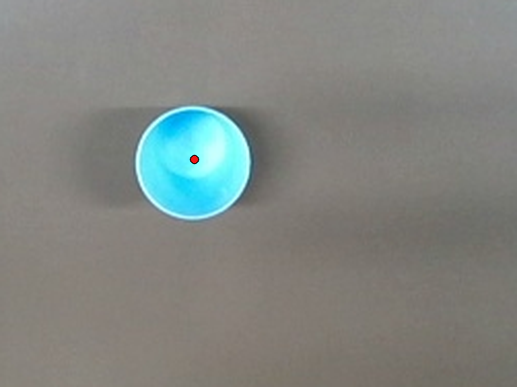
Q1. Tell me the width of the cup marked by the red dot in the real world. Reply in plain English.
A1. It measures about 85 mm.

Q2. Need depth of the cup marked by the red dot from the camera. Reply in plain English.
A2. Roughly 617 mm from the viewpoint.

